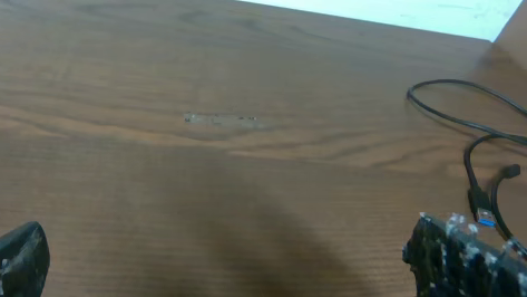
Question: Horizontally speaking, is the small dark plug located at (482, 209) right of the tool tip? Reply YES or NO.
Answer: YES.

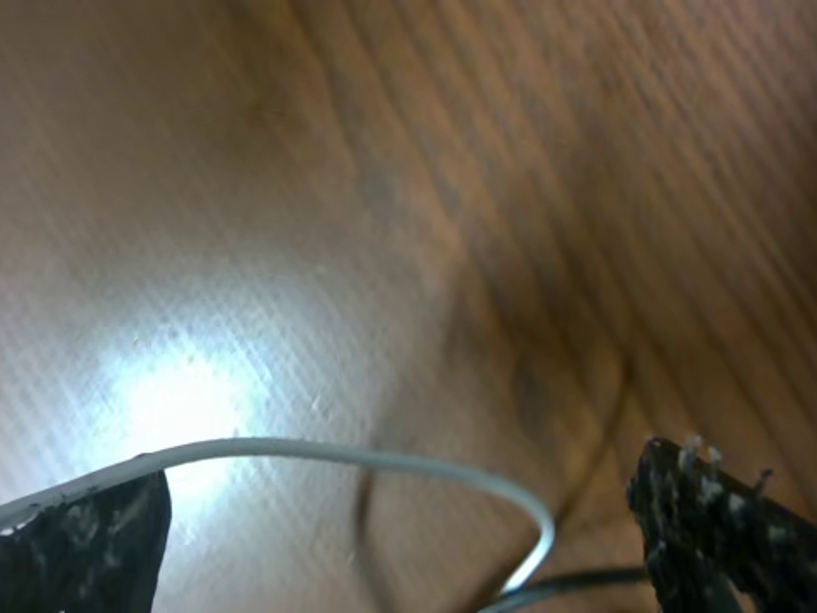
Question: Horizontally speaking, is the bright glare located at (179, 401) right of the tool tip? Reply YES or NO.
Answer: NO.

